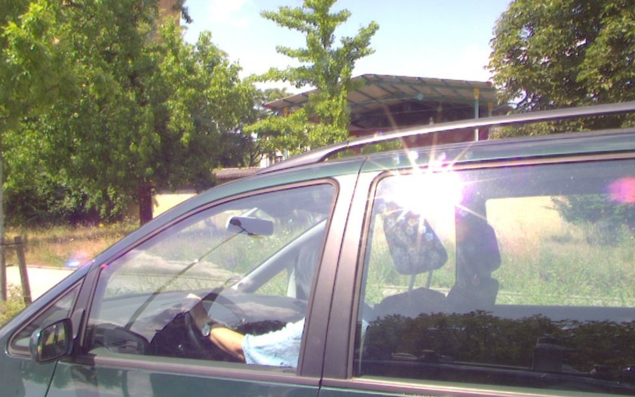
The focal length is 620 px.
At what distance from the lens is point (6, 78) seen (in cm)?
756

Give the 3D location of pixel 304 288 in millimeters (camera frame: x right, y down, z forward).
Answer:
(-74, 476, 3370)

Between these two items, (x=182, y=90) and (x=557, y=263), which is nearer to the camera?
(x=557, y=263)

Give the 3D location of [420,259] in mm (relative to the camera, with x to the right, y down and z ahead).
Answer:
(274, 158, 1676)

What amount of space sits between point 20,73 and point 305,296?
5.22m

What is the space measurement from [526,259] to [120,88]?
8.31m

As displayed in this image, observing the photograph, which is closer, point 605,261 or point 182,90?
point 605,261

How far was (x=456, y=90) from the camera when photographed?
4197cm

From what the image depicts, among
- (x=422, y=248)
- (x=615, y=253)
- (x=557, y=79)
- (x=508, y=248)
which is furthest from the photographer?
(x=557, y=79)

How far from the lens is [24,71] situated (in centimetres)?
698

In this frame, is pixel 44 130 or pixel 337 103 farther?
pixel 44 130

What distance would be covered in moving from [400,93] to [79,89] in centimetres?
4336

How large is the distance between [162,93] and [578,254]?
21.7 m

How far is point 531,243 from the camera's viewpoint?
4.83ft

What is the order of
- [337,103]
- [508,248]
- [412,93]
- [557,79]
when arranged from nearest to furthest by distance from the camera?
[508,248] < [557,79] < [337,103] < [412,93]

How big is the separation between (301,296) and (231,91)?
14841 millimetres

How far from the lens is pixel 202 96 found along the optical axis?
701 inches

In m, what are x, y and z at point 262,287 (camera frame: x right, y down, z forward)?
(-0.32, 0.49, 3.49)

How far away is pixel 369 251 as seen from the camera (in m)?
1.64

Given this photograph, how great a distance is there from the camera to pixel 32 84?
780cm

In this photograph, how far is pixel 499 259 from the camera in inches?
59.8

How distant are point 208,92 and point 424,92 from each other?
32960mm

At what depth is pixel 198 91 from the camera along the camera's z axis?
18.3 meters
